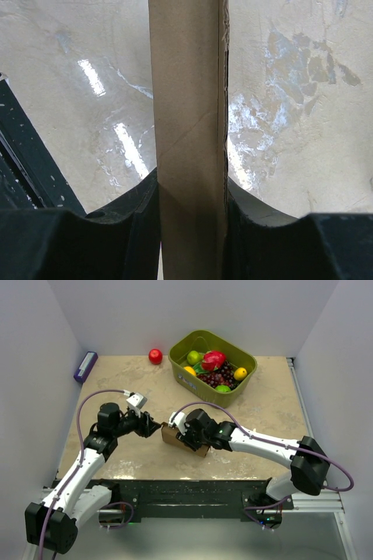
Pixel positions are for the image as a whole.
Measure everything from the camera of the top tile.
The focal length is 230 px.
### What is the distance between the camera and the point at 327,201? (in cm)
27.1 cm

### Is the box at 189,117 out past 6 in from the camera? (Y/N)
N

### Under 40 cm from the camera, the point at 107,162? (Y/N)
Y

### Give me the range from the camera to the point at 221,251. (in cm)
10.8 cm

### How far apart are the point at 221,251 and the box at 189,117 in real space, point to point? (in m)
0.065 m

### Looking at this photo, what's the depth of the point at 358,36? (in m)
0.244 m

